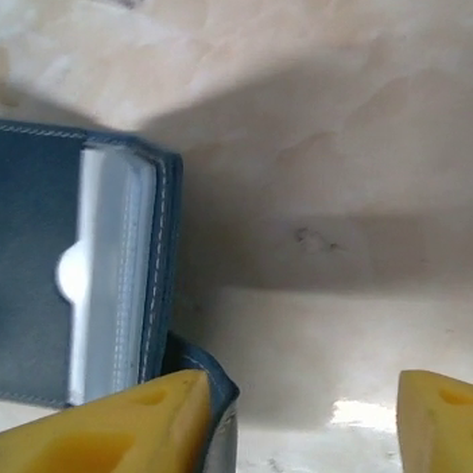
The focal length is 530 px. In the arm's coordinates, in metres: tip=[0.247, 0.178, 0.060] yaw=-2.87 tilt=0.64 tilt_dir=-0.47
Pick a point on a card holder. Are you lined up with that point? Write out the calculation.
Card holder: pixel (4, 271)
Going straight down, the gripper lands at: (397, 325)
Error right in the picture ≈ -0.141 m
Error up in the picture ≈ 0.005 m
Picture right, in the arm's axes = (cos(yaw), sin(yaw)) = (cos(-2.87), sin(-2.87)) = (-0.963, -0.268)
Picture up, in the arm's axes = (-sin(yaw), cos(yaw)) = (0.268, -0.963)
Move = error right × picture right + error up × picture up = -0.141 × (-0.963, -0.268) + 0.005 × (0.268, -0.963) = (0.137, 0.033) m
Goal = tip + move = (0.247, 0.178) + (0.137, 0.033) = (0.384, 0.211) m
Distance to move = √(0.137² + 0.033²) = 0.141 m
Lined up (within 0.02 m)? 0.141 ≥ 0.02, so no
